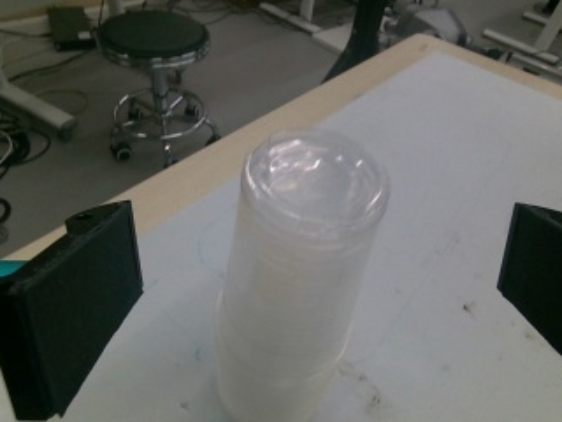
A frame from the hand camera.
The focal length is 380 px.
closest to cam between the point at [390, 104] and the point at [41, 120]?
The point at [390, 104].
How far does the point at [134, 148] lie from the point of view of this shot?
140 centimetres.
What's the as-the-crow-flies distance from the point at [390, 104] to the point at [220, 132]?
106 centimetres.
Depth-wise, which is further back, the point at [165, 29] or the point at [480, 48]?
The point at [480, 48].
Would you say the point at [151, 192] lies more than 20 centimetres from where the camera is?
Yes.
does the point at [220, 132] sit further than 70 centimetres away from the lens
Yes.
Give me the direct distance from the point at [41, 120] to the point at [151, 192].
127 centimetres.
